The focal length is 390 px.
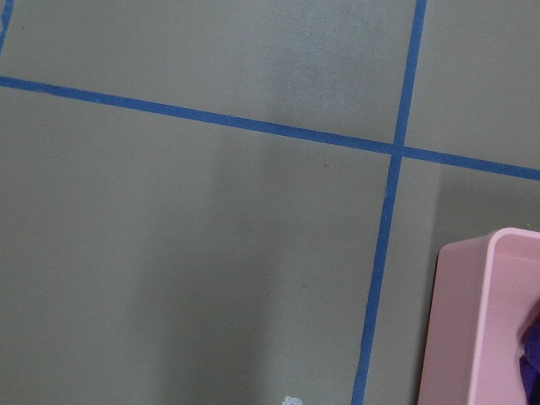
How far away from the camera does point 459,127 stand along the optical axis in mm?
367

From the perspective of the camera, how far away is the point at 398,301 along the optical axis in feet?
1.155

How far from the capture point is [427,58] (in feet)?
1.230

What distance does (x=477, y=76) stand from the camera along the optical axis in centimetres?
37.2

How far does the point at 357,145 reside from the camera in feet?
1.206

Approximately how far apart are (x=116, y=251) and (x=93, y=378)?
116 mm

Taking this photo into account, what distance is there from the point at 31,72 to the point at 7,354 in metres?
0.268

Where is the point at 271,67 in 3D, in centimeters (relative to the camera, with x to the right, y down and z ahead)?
(0.0, -13.0, 37.7)

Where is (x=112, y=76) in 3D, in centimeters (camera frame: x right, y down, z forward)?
(-15.4, -12.2, 38.0)

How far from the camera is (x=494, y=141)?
1.198 feet

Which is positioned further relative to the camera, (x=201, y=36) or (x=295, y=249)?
(x=201, y=36)

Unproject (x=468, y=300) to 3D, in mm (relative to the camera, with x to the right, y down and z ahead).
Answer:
(138, 70, 272)

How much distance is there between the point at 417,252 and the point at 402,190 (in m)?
0.059

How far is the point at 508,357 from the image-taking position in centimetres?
34.1

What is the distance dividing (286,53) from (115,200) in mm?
216

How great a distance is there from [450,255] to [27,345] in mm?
383

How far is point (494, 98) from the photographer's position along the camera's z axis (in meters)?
0.369

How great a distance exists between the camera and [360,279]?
0.355 m

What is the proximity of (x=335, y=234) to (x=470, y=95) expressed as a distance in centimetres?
18.5
